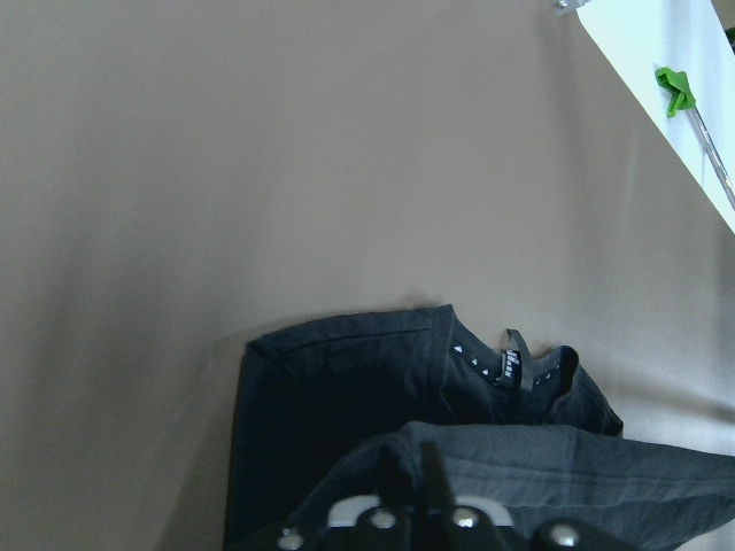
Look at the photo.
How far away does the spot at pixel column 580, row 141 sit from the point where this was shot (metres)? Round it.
Roughly 0.49 metres.

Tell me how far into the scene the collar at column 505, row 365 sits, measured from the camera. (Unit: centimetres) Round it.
Roughly 36 centimetres.

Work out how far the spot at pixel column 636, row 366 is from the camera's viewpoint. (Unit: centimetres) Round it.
Roughly 51 centimetres.

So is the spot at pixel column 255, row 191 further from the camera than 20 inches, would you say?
No.

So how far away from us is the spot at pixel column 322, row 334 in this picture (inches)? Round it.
Roughly 10 inches.

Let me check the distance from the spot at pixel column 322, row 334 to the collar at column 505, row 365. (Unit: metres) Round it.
Roughly 0.16 metres.

